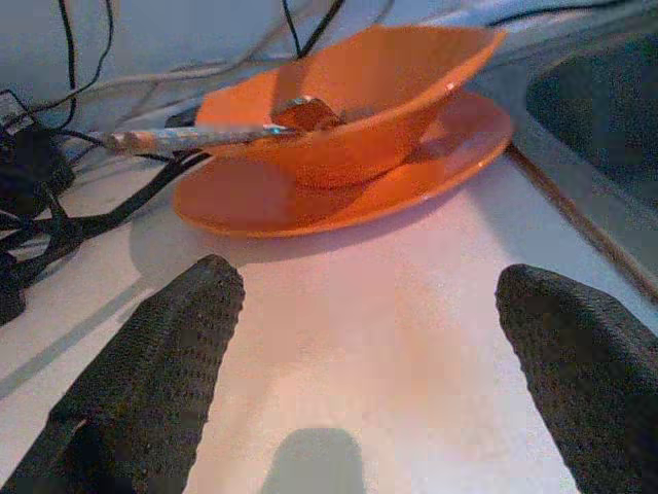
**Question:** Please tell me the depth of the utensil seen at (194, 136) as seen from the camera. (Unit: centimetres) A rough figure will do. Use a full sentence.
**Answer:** The utensil seen at (194, 136) is at a depth of 16 centimetres.

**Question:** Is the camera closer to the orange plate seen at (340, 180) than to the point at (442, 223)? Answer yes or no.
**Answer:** no

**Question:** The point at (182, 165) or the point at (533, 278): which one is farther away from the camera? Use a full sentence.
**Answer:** Seen from the camera, of the point at (182, 165) and the point at (533, 278) the further one is the point at (182, 165).

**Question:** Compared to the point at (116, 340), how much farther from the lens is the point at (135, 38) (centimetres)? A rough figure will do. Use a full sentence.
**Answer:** From the camera, the point at (135, 38) is more distant than the point at (116, 340) by 34 centimetres.

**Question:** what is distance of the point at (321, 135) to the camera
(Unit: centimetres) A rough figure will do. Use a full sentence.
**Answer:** The point at (321, 135) is at a depth of 19 centimetres.

